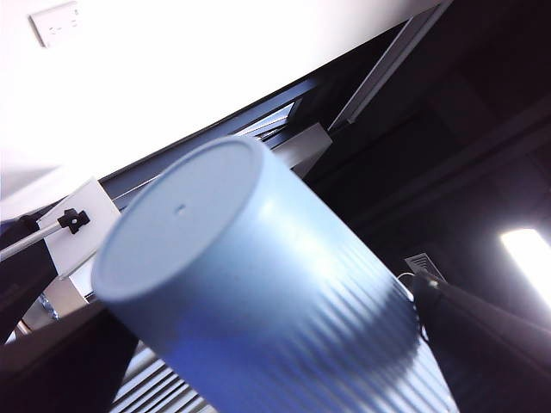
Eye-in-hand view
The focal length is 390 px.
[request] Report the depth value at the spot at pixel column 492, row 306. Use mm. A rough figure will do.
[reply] 87 mm
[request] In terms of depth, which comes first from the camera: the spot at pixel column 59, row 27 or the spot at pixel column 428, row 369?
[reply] The spot at pixel column 428, row 369
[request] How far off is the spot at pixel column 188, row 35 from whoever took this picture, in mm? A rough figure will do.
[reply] 953 mm
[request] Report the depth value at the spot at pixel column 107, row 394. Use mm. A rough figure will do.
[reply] 91 mm
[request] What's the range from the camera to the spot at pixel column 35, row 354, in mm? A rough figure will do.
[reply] 73 mm
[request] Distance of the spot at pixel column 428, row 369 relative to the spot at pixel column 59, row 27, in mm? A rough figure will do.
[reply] 913 mm
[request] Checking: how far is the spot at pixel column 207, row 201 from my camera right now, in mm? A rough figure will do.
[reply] 91 mm
